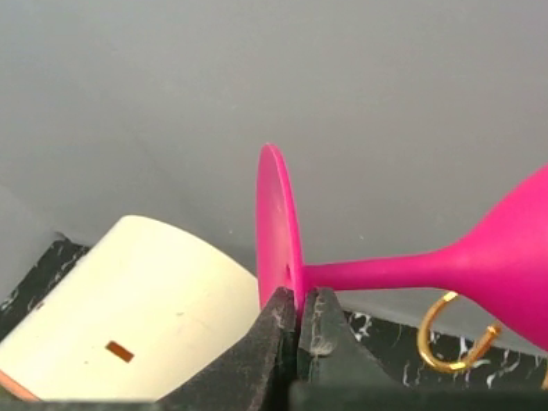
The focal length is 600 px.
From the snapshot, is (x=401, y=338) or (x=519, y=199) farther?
(x=401, y=338)

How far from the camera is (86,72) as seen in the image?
62.8 centimetres

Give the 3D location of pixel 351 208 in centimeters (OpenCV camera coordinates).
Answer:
(7.4, 0.4, 56.3)

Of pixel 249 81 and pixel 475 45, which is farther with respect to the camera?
pixel 249 81

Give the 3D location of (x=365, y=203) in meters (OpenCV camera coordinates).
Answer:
(0.084, -0.002, 0.545)

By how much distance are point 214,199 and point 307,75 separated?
0.261 m

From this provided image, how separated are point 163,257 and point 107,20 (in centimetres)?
21.8

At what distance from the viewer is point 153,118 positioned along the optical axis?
24.86 inches

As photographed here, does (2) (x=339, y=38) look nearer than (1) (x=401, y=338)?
Yes

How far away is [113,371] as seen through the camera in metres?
0.438

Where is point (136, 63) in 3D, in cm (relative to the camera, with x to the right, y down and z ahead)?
(-12.5, -13.0, 57.4)

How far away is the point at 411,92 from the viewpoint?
0.420m

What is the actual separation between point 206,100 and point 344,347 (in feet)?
1.583

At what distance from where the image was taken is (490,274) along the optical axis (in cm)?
16.6

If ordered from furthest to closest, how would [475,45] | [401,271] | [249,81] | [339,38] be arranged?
[249,81]
[339,38]
[475,45]
[401,271]

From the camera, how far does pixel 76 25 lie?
577 millimetres

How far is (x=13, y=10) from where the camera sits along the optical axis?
61.2 cm

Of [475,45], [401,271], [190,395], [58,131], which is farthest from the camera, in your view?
[58,131]

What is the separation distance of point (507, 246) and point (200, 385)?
111mm

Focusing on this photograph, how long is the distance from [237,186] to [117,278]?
0.630 ft

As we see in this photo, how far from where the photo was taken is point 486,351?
58.0 cm

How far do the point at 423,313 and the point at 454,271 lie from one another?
1.581 ft

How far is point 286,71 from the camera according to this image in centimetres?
47.4
